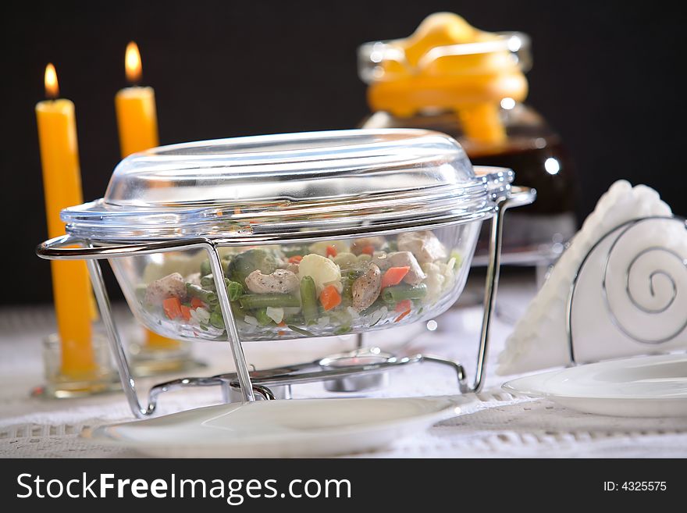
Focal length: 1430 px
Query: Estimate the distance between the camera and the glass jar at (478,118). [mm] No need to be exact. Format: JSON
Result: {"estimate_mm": 1130}
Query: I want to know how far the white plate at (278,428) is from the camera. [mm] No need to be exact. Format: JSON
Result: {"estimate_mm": 749}
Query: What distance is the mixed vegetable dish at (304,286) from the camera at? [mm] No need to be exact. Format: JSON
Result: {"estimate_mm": 788}
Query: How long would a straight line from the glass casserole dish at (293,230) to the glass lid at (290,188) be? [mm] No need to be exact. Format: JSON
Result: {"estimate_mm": 24}
